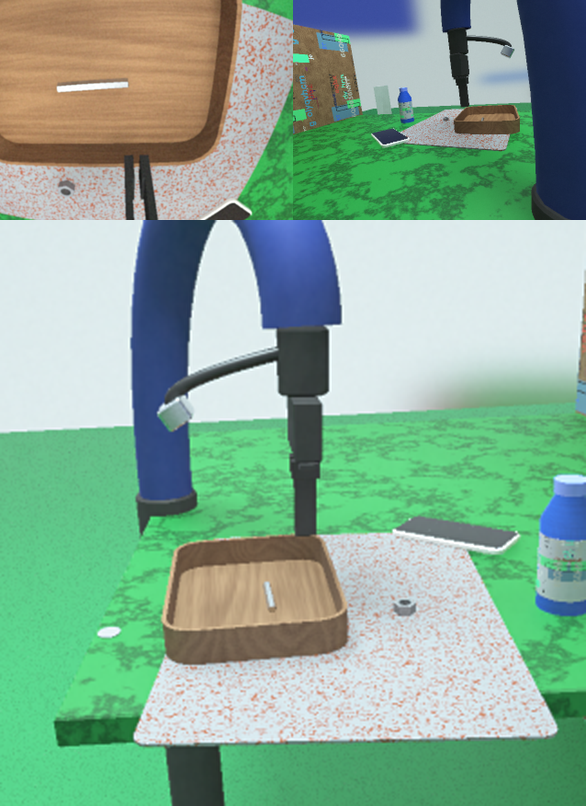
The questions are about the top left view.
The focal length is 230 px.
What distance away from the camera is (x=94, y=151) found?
211 millimetres

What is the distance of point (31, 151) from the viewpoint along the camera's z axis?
205mm

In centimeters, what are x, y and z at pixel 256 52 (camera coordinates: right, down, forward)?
(10.3, -5.4, 19.2)

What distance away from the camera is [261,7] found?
17.5 cm

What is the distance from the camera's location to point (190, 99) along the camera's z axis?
0.207 meters

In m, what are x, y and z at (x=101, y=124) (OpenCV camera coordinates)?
(-0.042, 0.013, 0.212)

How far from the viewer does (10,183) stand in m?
0.248

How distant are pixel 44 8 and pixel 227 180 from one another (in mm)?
275

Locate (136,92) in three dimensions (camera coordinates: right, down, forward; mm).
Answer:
(-9, -15, 200)

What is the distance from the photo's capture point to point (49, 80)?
18.7 centimetres

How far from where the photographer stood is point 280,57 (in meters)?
0.196

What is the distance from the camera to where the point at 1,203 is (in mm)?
268

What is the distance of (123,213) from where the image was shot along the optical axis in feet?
0.936
